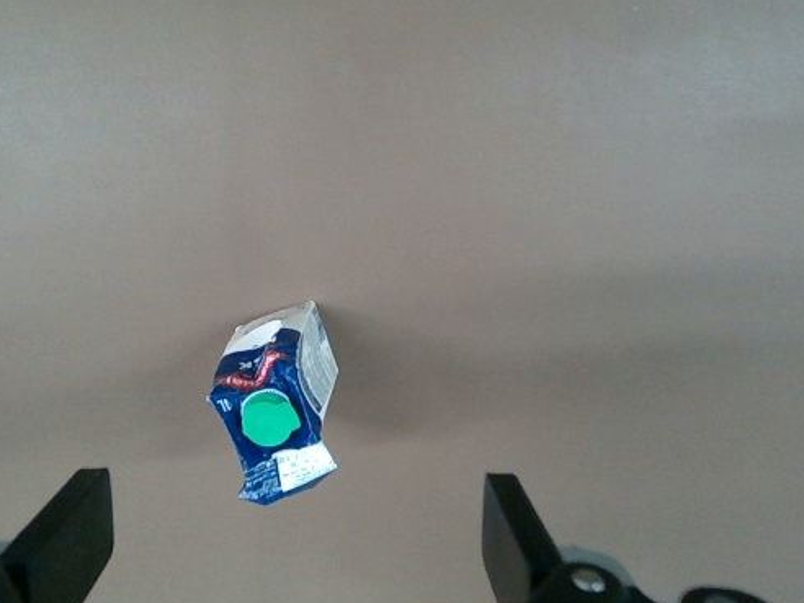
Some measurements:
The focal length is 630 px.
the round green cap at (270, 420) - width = 3 cm.
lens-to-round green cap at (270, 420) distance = 38 cm.
